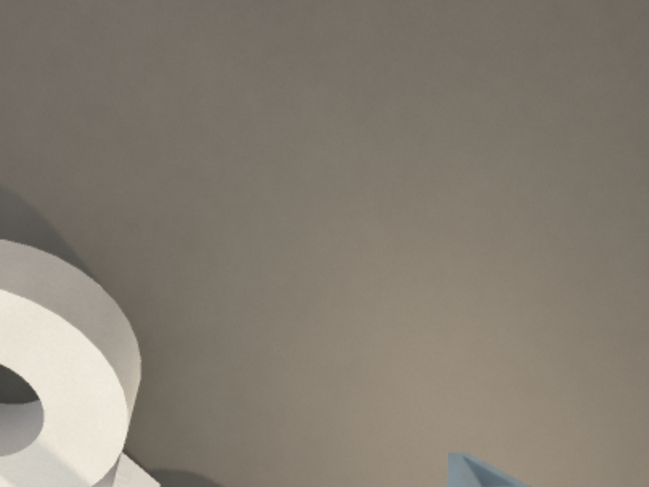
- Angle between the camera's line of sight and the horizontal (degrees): 61°
